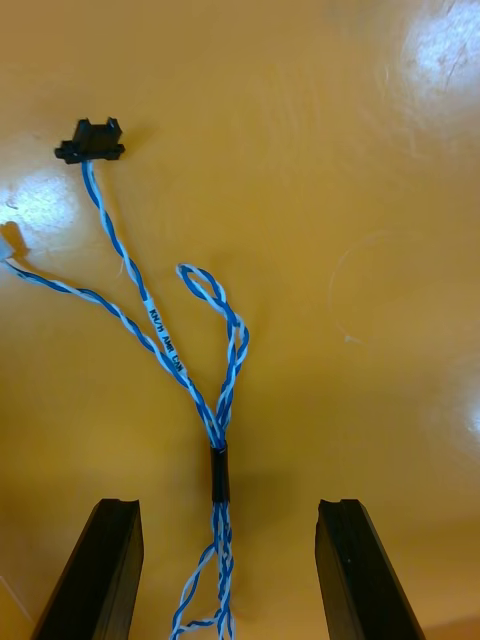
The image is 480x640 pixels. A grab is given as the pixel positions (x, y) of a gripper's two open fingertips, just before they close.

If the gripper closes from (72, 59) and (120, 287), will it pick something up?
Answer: Yes

